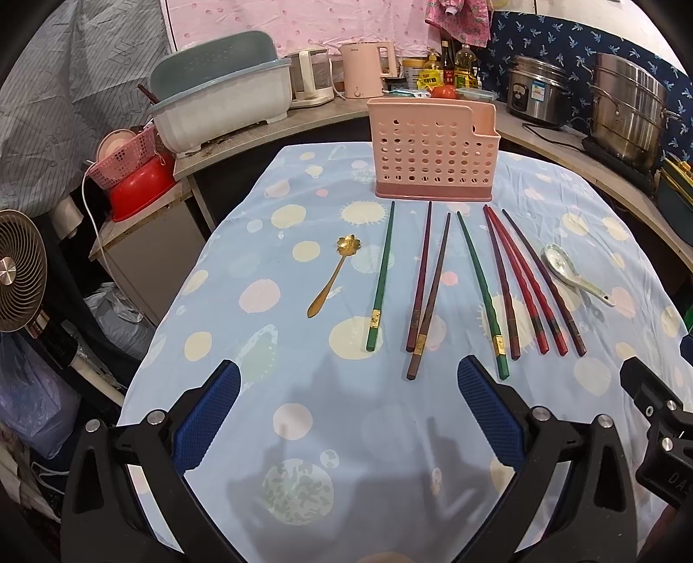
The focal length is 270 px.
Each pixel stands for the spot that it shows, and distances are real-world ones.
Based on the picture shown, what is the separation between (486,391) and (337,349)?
155mm

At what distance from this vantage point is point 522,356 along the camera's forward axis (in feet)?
0.64

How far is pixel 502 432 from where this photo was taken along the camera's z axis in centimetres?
6.7

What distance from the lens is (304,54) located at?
604 mm

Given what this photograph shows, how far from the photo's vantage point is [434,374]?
0.20 metres

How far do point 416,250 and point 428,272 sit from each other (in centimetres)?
3.7

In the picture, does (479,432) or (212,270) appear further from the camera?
(212,270)

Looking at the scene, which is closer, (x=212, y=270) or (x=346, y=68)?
(x=212, y=270)

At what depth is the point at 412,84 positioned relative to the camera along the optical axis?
0.89 metres

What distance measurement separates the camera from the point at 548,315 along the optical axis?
8.33 inches

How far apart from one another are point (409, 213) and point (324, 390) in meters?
0.26

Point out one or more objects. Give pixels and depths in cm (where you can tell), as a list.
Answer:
- blue dotted cloth (302, 433): 17.4 cm
- dish tub (221, 95): 49.8 cm
- white ceramic spoon (576, 275): 24.0 cm
- pink perforated utensil holder (433, 151): 32.3 cm
- fan (21, 270)
- gold flower spoon (318, 302): 26.5 cm

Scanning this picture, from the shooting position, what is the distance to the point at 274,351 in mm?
227

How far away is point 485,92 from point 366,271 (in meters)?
1.00

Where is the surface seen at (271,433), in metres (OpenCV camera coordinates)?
(-0.058, 0.116, 0.174)

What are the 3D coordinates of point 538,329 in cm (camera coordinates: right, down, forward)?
(18.3, 4.6, 20.5)

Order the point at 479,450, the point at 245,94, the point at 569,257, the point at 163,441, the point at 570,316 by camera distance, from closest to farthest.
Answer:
the point at 163,441, the point at 479,450, the point at 570,316, the point at 569,257, the point at 245,94

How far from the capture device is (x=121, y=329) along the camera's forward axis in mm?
612
